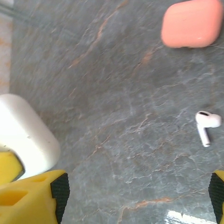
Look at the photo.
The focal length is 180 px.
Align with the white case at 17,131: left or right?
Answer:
left
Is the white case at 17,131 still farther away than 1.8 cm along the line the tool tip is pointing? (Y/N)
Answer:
Y.
